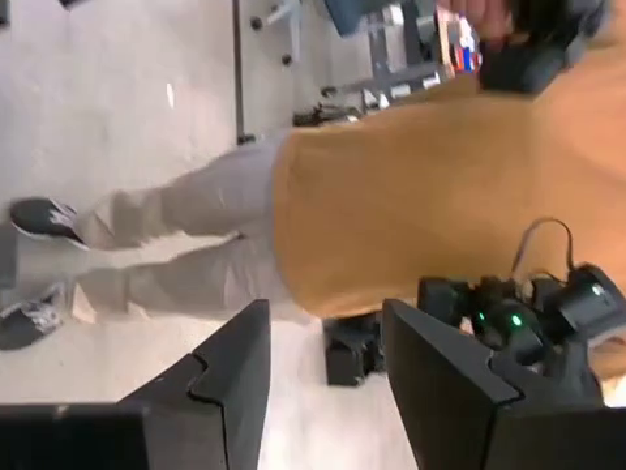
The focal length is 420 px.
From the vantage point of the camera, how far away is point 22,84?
1.209 meters

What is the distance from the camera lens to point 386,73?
3320mm

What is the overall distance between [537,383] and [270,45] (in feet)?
10.026

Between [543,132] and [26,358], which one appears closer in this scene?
[543,132]

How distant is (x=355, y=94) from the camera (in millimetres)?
3421

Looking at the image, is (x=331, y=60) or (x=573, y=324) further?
(x=331, y=60)

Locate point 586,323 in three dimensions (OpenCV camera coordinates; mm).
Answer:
(268, 87, 430)

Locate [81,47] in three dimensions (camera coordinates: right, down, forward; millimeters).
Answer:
(-812, -656, 1423)

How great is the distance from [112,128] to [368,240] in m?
1.266

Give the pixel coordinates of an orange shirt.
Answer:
(453, 156)

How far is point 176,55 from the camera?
6.255 ft

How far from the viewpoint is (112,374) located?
1.349 metres

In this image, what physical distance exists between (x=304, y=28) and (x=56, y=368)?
3.040m

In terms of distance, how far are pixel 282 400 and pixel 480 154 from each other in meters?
1.981

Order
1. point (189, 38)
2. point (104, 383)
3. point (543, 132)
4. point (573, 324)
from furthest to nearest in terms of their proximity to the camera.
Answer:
point (189, 38) → point (104, 383) → point (543, 132) → point (573, 324)

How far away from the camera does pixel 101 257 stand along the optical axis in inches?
51.45

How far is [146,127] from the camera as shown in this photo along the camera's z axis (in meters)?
1.673

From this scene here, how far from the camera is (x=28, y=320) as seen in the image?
1043 mm
